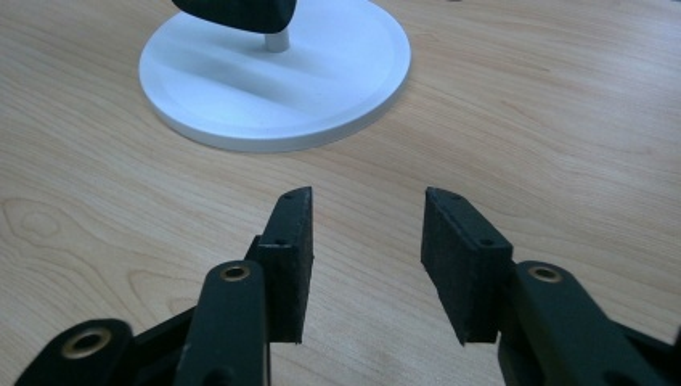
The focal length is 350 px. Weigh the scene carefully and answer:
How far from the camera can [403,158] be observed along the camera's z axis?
22.0cm

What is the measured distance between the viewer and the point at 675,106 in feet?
0.822

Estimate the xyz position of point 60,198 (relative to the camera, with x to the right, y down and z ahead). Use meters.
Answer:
(-0.161, 0.003, 0.200)

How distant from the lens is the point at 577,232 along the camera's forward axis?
0.189 m

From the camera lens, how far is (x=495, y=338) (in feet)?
0.251

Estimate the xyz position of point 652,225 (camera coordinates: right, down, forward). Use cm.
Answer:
(17.3, 1.8, 19.2)

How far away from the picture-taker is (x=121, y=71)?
272 millimetres

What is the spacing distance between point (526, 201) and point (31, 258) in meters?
0.268

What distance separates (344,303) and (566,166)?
0.536 ft

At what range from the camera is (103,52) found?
28.7 cm

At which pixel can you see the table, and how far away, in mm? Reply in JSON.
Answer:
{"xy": [522, 119], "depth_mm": 241}

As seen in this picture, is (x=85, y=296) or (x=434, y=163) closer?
(x=85, y=296)

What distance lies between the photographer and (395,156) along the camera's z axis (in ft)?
0.724

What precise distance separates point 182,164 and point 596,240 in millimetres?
241

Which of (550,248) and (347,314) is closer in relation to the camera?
(347,314)

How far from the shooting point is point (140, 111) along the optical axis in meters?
0.244

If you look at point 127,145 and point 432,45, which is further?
point 432,45

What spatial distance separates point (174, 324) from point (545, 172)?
0.219 meters
